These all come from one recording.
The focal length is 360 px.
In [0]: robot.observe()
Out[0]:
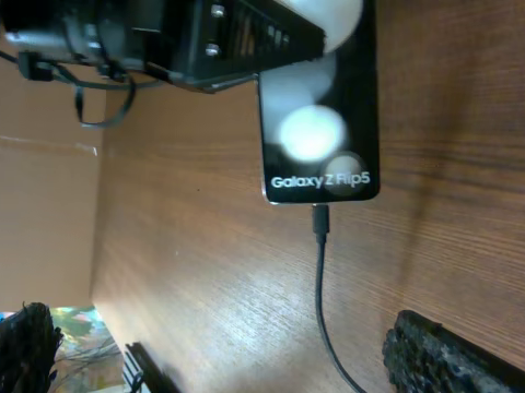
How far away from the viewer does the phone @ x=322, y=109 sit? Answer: Approx. 21.4cm
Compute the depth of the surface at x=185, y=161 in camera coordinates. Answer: Approx. 48.2cm
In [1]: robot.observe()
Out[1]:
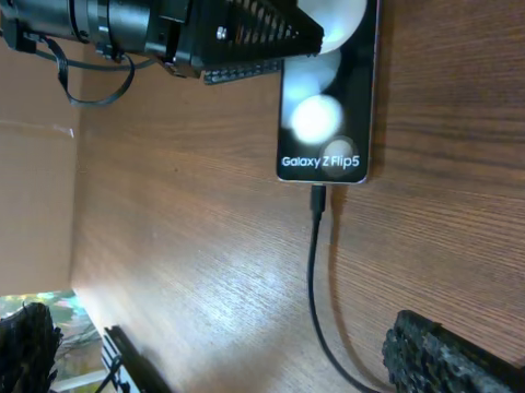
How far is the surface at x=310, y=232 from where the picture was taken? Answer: Approx. 27.5cm
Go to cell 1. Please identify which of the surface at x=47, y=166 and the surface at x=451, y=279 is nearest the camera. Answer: The surface at x=451, y=279
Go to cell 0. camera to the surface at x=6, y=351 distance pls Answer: Approx. 7.0cm
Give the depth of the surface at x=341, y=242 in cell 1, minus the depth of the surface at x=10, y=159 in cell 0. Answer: -46.0cm
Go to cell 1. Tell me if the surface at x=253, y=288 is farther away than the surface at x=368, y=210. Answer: Yes
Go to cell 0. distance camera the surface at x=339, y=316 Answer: Approx. 27.2cm
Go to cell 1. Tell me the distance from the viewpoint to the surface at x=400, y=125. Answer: Approx. 22.5cm
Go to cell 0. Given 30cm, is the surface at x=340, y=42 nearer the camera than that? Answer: Yes
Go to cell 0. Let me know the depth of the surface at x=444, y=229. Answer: Approx. 21.9cm
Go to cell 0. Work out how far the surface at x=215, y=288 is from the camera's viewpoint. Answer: Approx. 40.8cm
